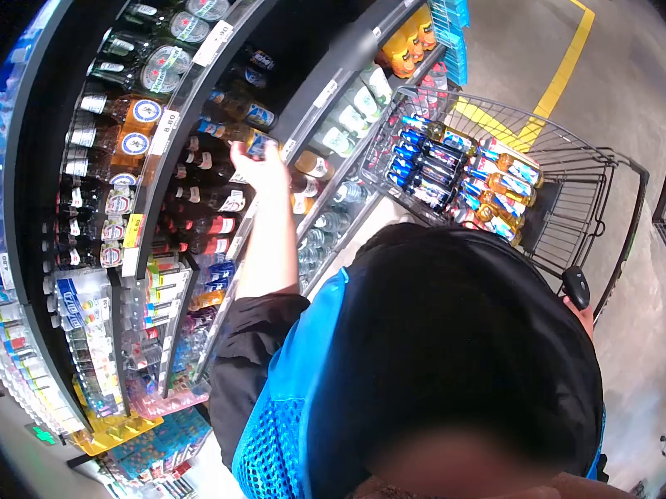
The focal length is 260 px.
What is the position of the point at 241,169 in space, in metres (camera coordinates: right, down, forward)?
(-0.182, -0.160, 0.468)

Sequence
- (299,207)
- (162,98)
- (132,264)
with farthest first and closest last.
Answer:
(299,207)
(132,264)
(162,98)

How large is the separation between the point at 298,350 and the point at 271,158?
36.0cm

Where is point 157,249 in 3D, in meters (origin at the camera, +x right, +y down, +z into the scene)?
(-0.530, -0.002, 0.635)

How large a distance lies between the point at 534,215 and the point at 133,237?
117.3cm

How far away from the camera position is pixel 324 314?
26.0 centimetres

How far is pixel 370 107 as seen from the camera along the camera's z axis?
0.872m

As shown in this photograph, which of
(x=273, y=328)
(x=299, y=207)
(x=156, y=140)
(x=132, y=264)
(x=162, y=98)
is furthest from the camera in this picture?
(x=299, y=207)

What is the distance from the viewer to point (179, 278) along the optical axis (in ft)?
2.257

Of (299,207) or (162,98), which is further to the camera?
(299,207)

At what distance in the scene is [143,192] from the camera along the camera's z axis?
46.0 cm

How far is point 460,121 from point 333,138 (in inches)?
54.25

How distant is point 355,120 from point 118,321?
3.452 feet

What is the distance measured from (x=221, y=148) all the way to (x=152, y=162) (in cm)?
22.3

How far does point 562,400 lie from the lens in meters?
0.127

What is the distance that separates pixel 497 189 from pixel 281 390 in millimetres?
881

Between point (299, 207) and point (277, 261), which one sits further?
point (299, 207)

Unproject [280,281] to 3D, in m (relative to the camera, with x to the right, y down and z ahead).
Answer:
(-0.090, 0.053, 0.427)

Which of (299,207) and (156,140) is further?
(299,207)

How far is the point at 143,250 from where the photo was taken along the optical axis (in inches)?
19.32

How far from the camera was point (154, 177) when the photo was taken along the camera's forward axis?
1.379 ft

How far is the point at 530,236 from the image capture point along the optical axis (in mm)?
664

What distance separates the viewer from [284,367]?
206 millimetres
